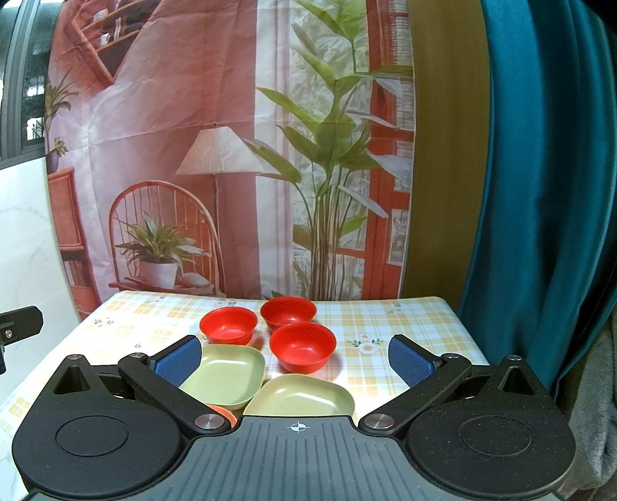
How far away does pixel 170,37 sit from the point where this was shot in mm?
560mm
is pixel 181,253 nearer to camera compared to the printed curtain seen at 174,116
(Y/N)
N
Answer this for the image: pixel 258,124 closer to the camera than pixel 487,413? (Y/N)
N
depth of pixel 284,208
Use mm.
724mm
depth of pixel 392,91
Use mm.
578mm
Need depth of pixel 268,103 from the camera. Use mm.
625mm
